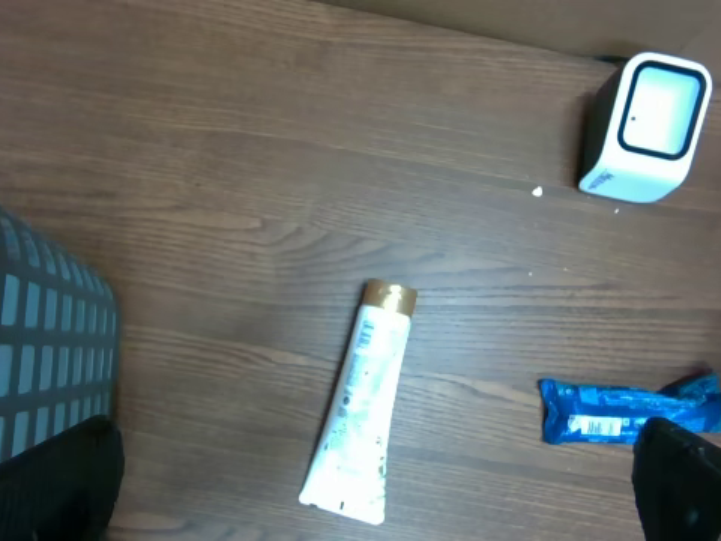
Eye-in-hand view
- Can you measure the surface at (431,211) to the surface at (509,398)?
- Approx. 203 mm.
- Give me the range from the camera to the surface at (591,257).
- Approx. 505 mm.
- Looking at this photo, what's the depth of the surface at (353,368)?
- Approx. 433 mm.
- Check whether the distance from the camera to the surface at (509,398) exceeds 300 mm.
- Yes.
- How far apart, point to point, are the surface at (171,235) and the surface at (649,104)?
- Approx. 476 mm.
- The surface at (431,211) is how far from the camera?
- Approx. 503 mm.
